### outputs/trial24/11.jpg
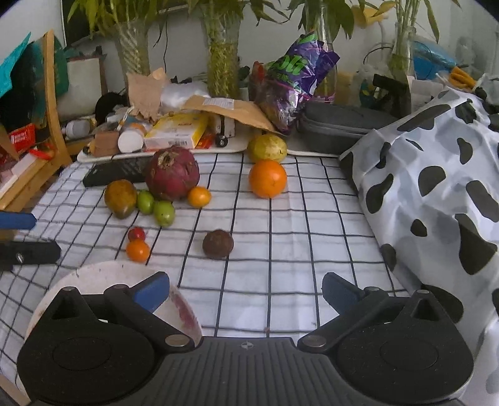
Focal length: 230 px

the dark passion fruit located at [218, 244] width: 4cm.
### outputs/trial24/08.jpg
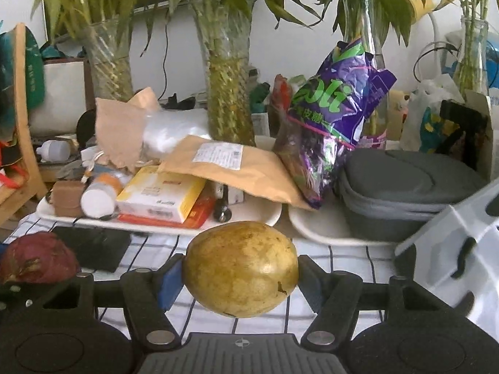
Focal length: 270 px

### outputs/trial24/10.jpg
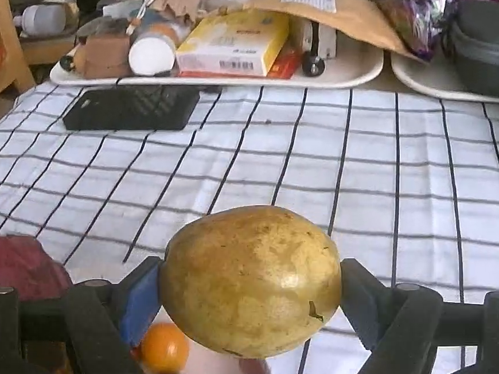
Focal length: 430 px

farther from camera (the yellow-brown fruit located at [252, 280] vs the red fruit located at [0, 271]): The red fruit.
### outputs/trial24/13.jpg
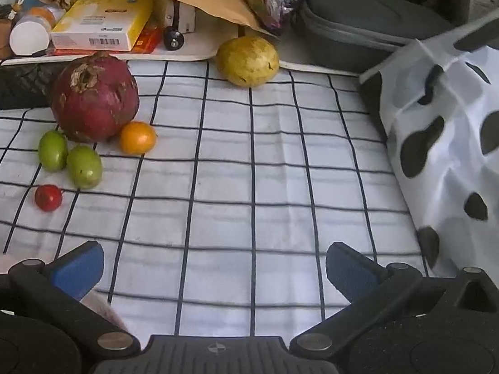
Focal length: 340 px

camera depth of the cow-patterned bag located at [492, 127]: 23cm.
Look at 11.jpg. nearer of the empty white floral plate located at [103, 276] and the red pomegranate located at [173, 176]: The empty white floral plate.
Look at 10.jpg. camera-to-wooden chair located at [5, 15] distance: 80cm.
